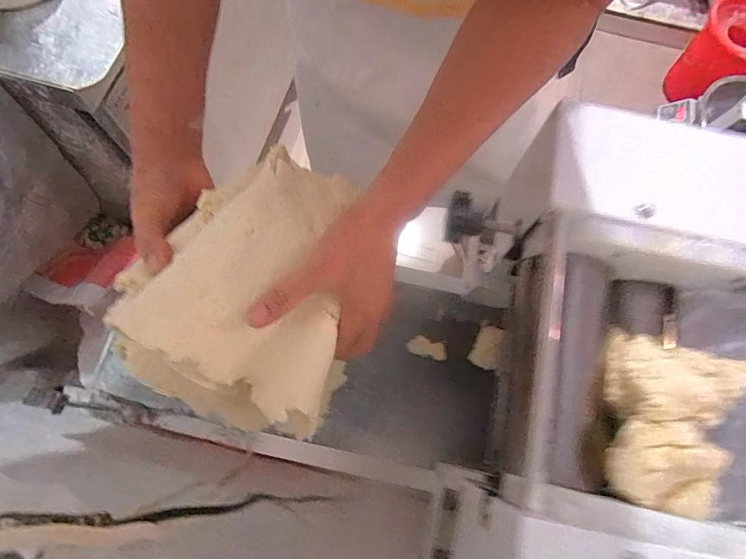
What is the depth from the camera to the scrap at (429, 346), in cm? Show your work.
Opposite edges: (406, 343), (447, 356)
Real span across the line of sight ≈ 7.7 cm
Span in the image = sqrt((447 - 406)^2 + (356 - 343)^2) = 43 px
Focal length ≈ 420 px
Distance from the camera = focal length * real span / span in the image = 420 * 7.7 / 43 = 75.2 cm
